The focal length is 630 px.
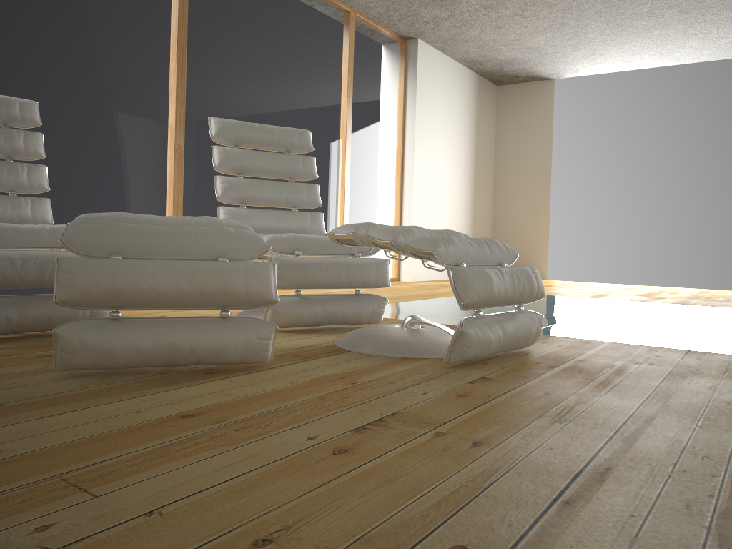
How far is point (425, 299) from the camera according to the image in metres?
4.27

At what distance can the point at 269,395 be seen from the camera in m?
1.47

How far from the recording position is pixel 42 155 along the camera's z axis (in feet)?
9.30

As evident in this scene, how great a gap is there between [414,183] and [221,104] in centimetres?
252

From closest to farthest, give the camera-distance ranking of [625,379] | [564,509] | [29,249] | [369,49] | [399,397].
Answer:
1. [564,509]
2. [399,397]
3. [625,379]
4. [29,249]
5. [369,49]

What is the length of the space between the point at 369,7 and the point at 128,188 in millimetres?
2916

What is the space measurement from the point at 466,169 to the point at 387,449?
6.57 metres

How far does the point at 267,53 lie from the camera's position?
4756mm

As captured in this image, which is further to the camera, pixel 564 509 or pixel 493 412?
pixel 493 412

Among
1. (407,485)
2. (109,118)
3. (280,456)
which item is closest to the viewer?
(407,485)

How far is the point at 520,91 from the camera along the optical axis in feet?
26.1

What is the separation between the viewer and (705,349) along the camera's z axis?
243cm

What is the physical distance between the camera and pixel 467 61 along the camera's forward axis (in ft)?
23.3

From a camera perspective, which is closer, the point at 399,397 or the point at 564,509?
the point at 564,509

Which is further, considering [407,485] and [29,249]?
[29,249]

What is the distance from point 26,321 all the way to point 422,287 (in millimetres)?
3861

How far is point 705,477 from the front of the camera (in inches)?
40.2

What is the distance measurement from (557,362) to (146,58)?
10.1 feet

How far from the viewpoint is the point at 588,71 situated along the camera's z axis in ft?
24.0

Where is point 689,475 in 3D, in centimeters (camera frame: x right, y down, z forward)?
(53, 36, 103)

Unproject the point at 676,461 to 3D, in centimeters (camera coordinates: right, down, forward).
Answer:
(54, 36, 110)

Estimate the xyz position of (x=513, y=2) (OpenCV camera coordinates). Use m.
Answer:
(1.25, -2.14, 5.36)

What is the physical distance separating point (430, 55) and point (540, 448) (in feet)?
19.6
